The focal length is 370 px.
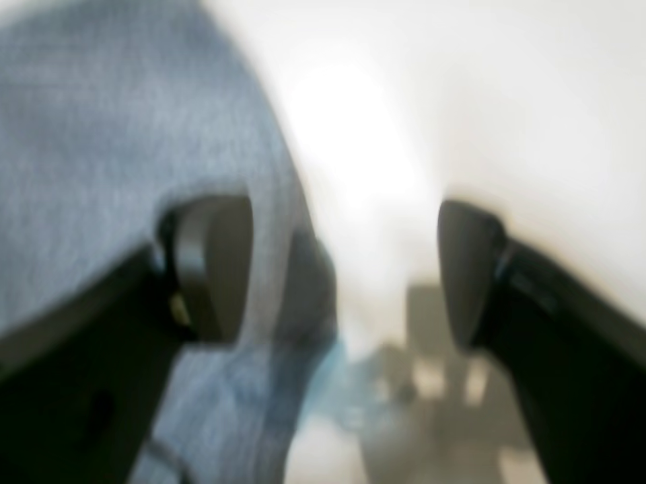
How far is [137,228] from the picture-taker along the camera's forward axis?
198 mm

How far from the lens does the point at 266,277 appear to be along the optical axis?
18.8cm

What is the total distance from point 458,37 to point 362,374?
0.165m

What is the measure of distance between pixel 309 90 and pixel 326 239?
72mm

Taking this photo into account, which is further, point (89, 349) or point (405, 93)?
point (405, 93)

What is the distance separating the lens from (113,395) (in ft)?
0.225

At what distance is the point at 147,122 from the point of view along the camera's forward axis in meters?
0.193

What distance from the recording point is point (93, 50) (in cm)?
19.5

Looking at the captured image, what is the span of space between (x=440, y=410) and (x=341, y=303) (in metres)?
0.072

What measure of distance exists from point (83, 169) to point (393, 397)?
0.658 feet

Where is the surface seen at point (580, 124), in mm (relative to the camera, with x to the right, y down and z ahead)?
(113, -52, 156)

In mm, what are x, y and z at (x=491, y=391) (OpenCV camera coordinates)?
(81, 72, 173)

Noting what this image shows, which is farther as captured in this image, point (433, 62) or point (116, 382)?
point (433, 62)

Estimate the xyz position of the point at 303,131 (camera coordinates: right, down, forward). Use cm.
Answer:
(-0.9, -5.3, 17.9)

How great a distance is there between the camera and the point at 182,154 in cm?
19.1

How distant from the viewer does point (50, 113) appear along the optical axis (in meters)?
0.203

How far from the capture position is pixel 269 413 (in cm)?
19.5

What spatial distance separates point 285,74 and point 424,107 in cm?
6.8

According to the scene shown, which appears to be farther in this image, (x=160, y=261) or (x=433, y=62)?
(x=433, y=62)

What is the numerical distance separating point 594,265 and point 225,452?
207 mm

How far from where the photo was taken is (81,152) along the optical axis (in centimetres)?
20.1
